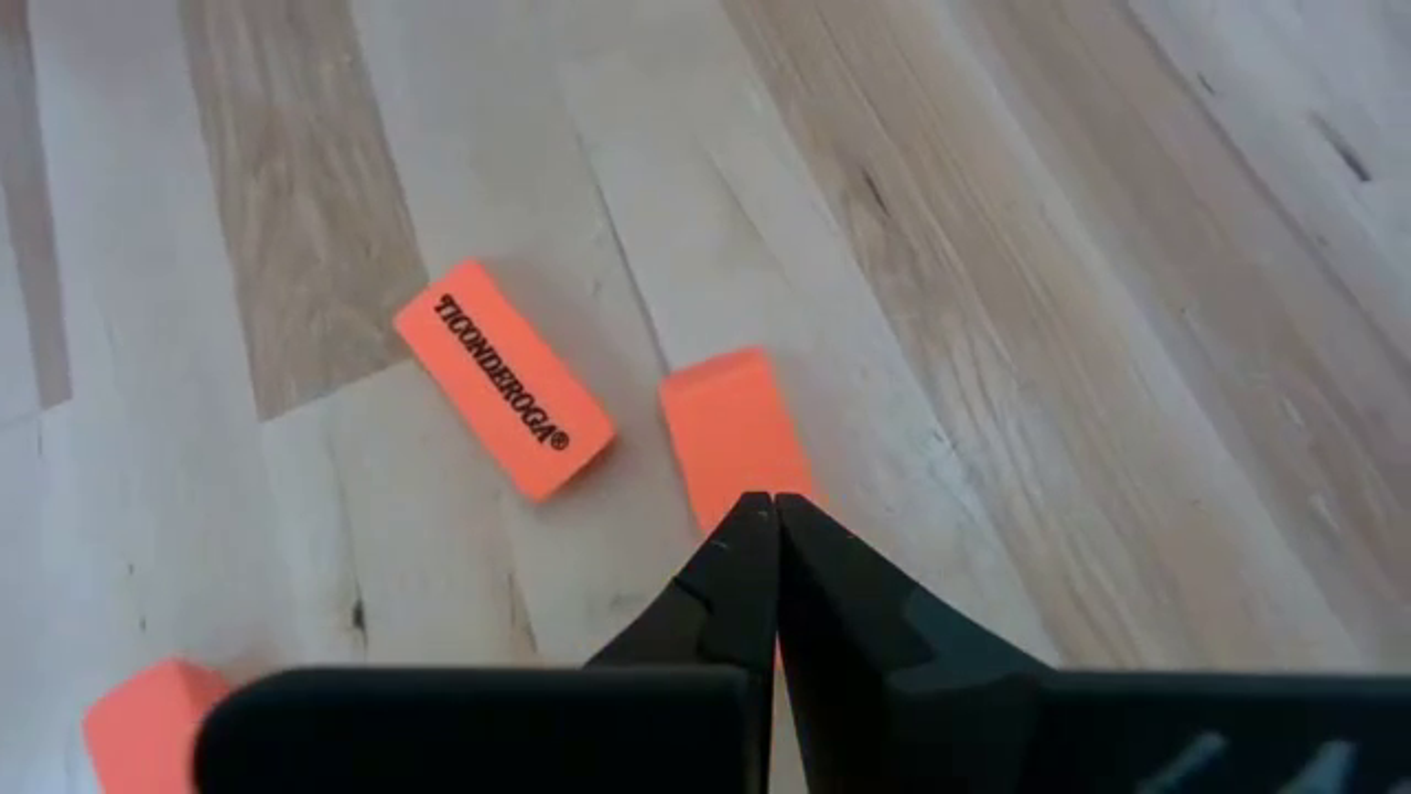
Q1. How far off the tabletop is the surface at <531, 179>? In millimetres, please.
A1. 0 mm

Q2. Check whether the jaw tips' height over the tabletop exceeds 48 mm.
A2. no

